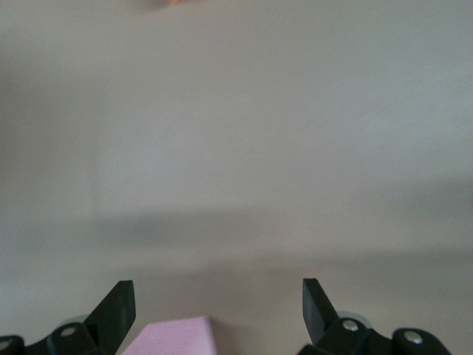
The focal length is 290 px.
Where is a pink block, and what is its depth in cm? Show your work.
Location: (181, 336)
Edge pixels: (137, 335), (212, 335)
Size in pixels = 212 - 137 = 75 px
Actual size ≈ 7.1 cm
Depth = focal length · actual size / size in pixels = 290 · 7.1 / 75 = 27.5 cm
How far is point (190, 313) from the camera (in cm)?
26.7
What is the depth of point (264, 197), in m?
0.252
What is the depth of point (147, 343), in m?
0.256
